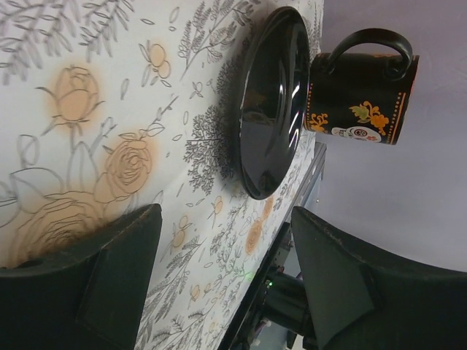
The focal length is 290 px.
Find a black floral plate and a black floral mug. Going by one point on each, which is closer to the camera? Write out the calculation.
Black floral plate: at (271, 98), depth ≈ 23.9 cm
Black floral mug: at (359, 92), depth ≈ 31.9 cm
Compare the depths: 23.9 < 31.9
Closer: black floral plate
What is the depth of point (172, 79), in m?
0.142
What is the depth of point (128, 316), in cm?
10.5
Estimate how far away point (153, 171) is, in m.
0.145
